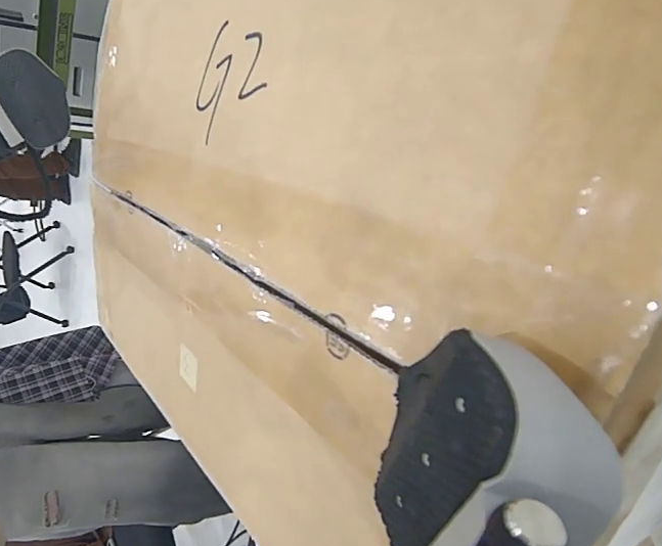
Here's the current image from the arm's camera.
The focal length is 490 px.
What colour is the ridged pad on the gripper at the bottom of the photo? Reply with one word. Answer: Black
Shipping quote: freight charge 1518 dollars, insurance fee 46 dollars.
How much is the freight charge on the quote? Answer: The freight charge is 1518 dollars.
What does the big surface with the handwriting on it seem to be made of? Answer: Cardboard with clear tape
Say the depth of the spot at pixel (535, 433). Answer: 7.8 centimeters
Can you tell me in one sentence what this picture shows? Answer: A gripper with a dark ridged pad is up against a large taped brown box, with chairs and a person's legs visible off to the left.
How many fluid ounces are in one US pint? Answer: 16 fluid ounces
Camera-to-box at (424, 103) range? Answer: 11.8 centimeters
Which one is more distant from the lens: the spot at pixel (596, 112) or the spot at pixel (376, 1)? Answer: the spot at pixel (376, 1)
